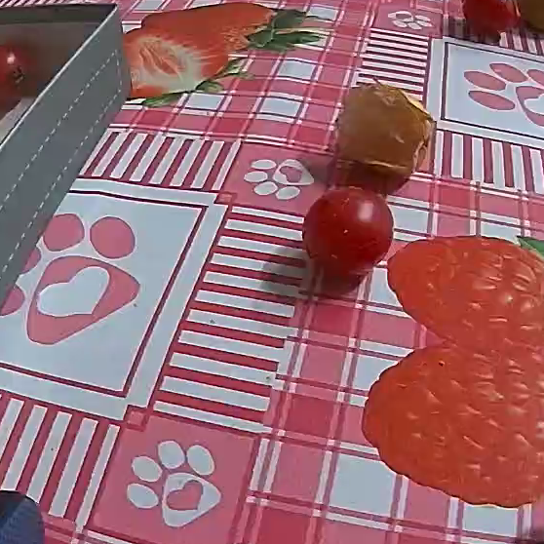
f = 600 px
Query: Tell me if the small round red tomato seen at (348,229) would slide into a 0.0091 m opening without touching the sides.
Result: No.
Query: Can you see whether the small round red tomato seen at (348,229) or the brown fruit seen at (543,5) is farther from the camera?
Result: brown fruit
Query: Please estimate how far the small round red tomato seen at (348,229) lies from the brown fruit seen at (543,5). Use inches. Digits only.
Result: 7.1
